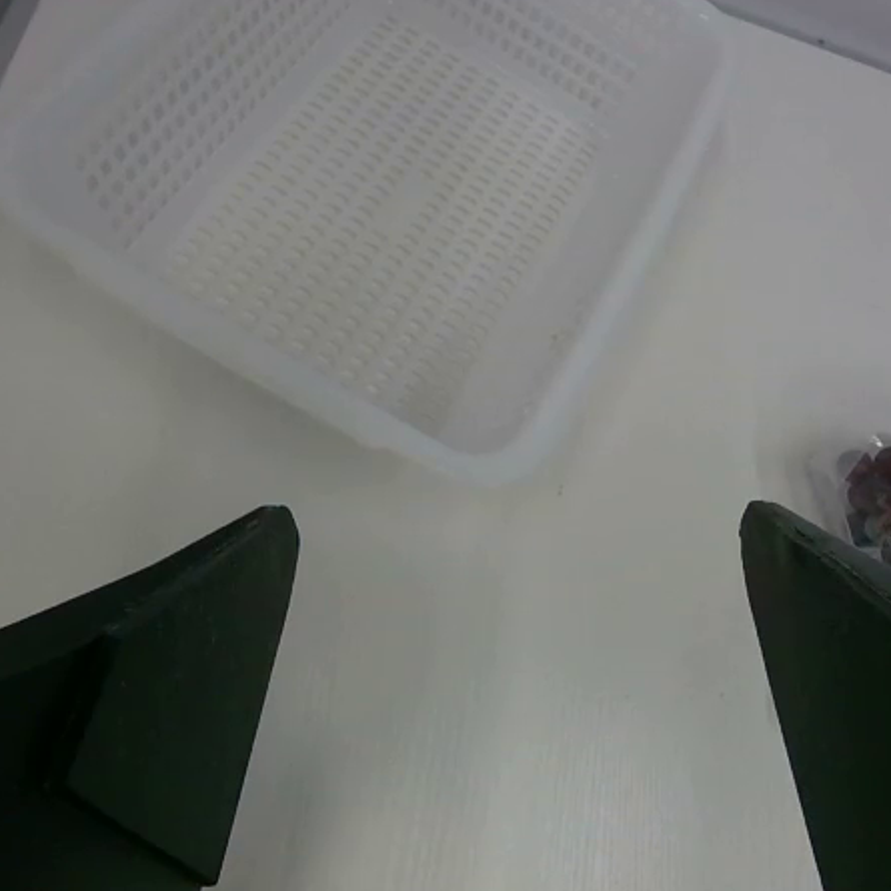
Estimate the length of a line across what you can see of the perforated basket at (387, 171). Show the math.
Actual span ~ 26.9 cm
Edge pixels: (147, 2), (641, 275)
Apparent span = sqrt((641 - 147)**2 + (275 - 2)**2) = 564 px
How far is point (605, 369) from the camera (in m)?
0.480
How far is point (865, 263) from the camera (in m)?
0.573
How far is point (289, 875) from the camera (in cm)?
34.6
